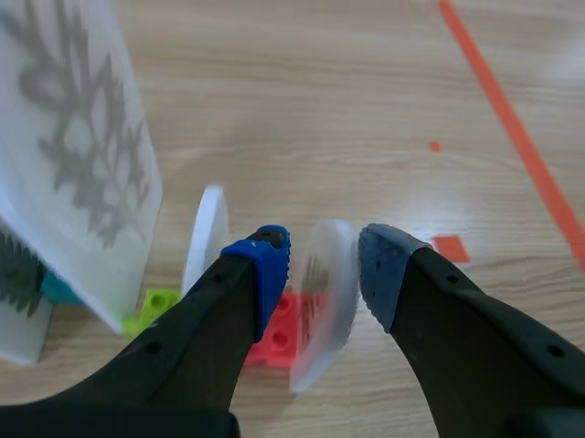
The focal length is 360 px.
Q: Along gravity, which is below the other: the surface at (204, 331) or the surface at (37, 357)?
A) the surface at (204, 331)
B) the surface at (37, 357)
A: B)
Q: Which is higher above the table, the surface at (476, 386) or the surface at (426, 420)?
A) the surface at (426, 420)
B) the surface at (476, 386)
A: B)
